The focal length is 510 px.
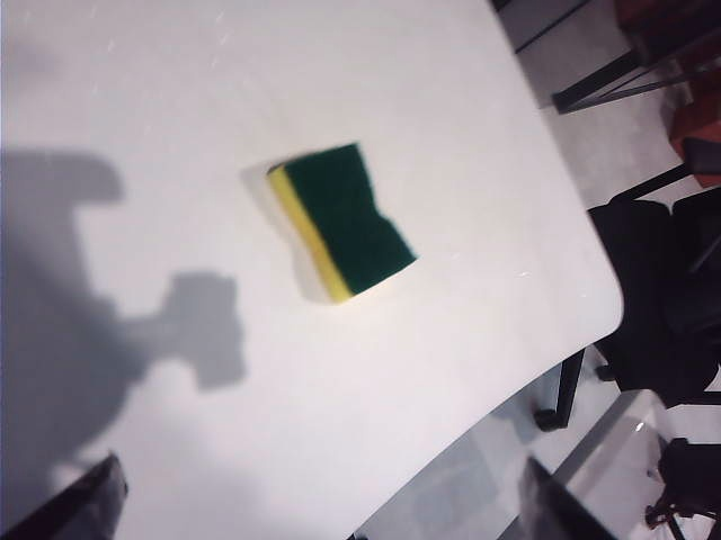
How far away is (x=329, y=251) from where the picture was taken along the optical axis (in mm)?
351

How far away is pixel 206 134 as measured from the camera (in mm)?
343

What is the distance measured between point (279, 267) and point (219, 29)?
179mm

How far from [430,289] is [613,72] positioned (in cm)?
172.3

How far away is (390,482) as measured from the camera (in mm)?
356

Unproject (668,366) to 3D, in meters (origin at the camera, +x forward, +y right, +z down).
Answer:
(1.187, 0.689, 0.220)

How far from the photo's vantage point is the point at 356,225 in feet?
1.22

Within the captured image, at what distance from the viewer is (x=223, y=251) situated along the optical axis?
1.074 ft

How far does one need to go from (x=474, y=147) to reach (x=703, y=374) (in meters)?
1.10

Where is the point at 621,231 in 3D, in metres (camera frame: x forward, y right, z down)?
(1.232, 0.602, -0.096)

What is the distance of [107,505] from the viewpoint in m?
0.09

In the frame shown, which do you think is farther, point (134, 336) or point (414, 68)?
point (414, 68)

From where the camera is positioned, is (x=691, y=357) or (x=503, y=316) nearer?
(x=503, y=316)

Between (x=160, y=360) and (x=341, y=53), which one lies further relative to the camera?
(x=341, y=53)

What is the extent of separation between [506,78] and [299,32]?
0.27m

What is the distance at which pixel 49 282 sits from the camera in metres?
0.27

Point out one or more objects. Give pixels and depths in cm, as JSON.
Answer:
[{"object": "sponge", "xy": [338, 219], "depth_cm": 36.3}]

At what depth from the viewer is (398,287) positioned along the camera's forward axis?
40.7 centimetres
